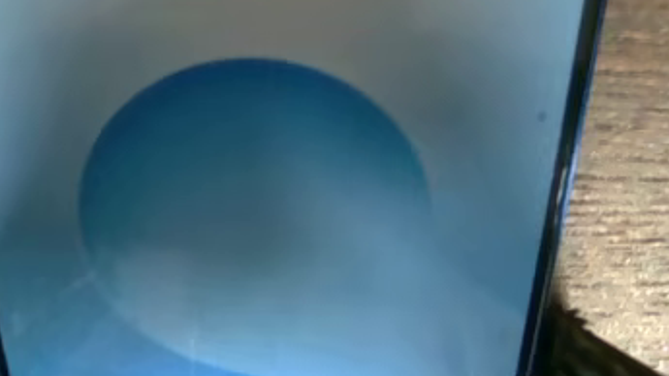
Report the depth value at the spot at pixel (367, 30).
By my estimate, the spot at pixel (367, 30) is 2.8in from the camera.

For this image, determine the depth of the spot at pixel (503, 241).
From the viewpoint of this photo, the spot at pixel (503, 241) is 3.4in away.

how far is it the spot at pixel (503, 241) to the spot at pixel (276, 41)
The spot at pixel (503, 241) and the spot at pixel (276, 41) are 1.6in apart.

